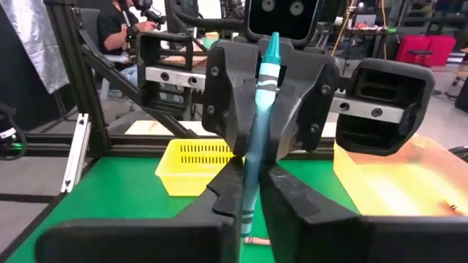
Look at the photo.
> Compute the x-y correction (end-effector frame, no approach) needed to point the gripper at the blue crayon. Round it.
Right by 1 cm, then up by 4 cm.
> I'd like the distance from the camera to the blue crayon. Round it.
Approximately 11 cm.
